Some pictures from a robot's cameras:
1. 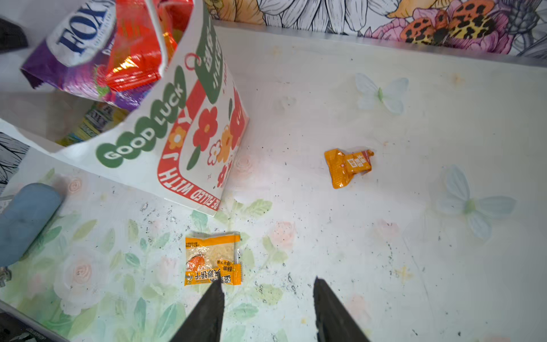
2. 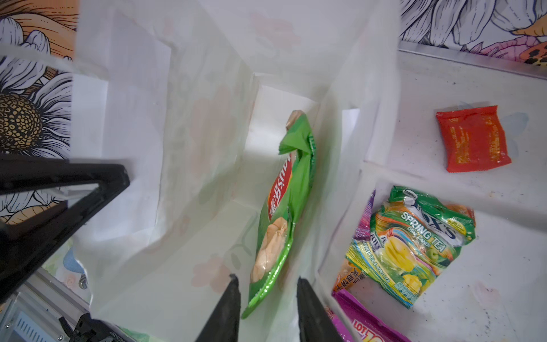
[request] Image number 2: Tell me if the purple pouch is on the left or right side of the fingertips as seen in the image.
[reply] right
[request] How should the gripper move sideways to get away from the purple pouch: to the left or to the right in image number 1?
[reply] right
